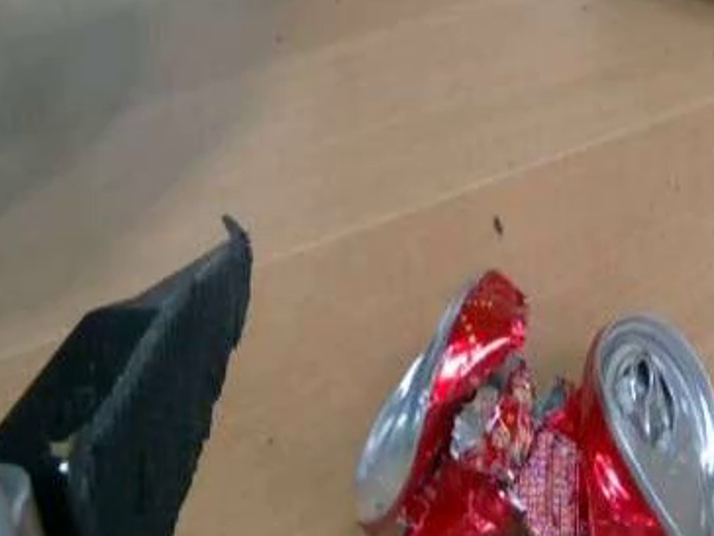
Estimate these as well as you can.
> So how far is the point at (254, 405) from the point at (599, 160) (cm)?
17.2 cm
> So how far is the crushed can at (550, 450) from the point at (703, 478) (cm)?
4.6 cm
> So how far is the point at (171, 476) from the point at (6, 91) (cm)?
43.0 cm
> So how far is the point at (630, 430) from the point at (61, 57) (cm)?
44.3 cm
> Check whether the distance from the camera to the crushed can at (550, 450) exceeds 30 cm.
no
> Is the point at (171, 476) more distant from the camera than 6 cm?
yes
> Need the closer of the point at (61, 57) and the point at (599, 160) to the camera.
the point at (599, 160)
